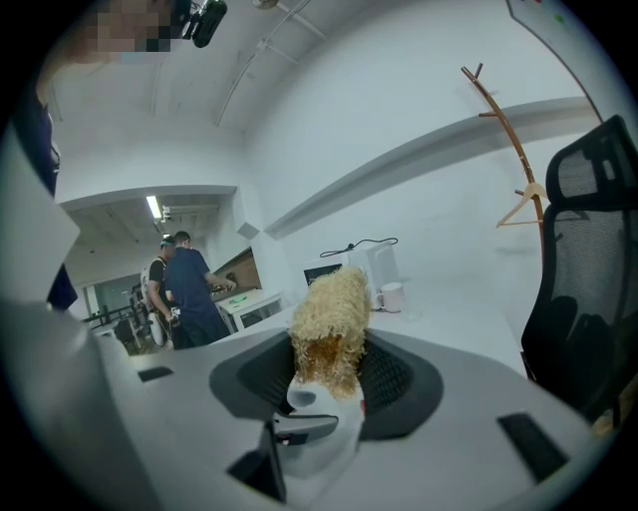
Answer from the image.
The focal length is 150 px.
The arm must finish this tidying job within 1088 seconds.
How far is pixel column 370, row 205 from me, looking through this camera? 98.8cm.
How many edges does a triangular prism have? Nine edges
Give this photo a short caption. Fluffy beige object in a white room
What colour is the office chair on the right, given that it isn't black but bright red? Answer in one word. Black
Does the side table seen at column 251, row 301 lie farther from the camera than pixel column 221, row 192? no
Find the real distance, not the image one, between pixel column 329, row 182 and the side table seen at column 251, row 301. Estimated: 128.0cm.
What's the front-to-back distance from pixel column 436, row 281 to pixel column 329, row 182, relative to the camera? The gap is 37.1cm.
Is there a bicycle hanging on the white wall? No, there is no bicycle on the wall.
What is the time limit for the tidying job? 1088 seconds
